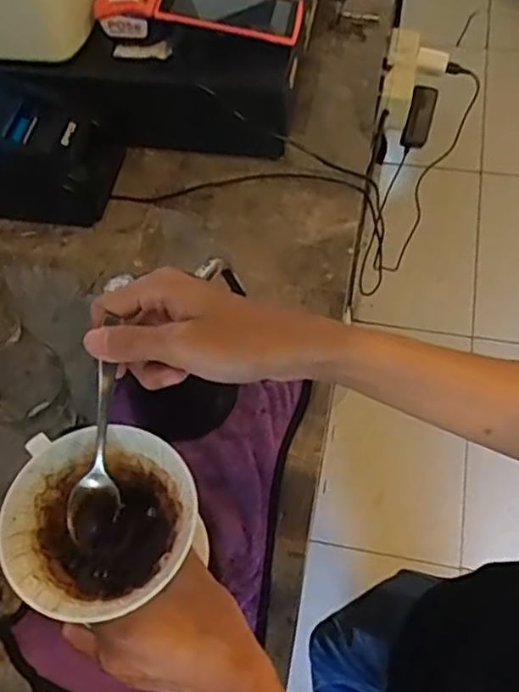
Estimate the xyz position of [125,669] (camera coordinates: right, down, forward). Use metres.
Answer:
(-0.083, 0.199, 0.392)

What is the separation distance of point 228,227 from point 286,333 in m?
0.389

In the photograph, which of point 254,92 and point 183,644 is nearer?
point 183,644

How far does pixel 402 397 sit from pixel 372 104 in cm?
56.5

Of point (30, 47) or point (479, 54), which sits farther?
point (479, 54)

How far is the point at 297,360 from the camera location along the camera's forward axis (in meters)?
0.363

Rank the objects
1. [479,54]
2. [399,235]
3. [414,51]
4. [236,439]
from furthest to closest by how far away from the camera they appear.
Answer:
[479,54], [399,235], [414,51], [236,439]

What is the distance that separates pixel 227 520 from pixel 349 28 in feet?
2.263

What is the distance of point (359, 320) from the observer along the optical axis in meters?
1.714

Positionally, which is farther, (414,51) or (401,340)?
(414,51)

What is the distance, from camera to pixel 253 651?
394 mm

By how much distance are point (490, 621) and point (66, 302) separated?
0.498 metres

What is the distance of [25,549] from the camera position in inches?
14.77

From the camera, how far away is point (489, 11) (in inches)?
87.31

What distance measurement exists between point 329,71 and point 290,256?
29.4 cm

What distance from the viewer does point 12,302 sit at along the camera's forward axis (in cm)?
67.5

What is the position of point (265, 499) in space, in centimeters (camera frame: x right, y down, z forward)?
(0.5, 13.1, 55.2)

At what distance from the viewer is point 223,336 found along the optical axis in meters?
0.356

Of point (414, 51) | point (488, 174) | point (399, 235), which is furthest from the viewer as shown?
point (488, 174)

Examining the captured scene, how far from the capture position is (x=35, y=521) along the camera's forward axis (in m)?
0.390

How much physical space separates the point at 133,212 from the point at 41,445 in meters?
0.408

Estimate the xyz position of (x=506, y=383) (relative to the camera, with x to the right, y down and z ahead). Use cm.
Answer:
(14.5, 2.2, 38.2)

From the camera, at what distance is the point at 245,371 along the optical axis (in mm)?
358
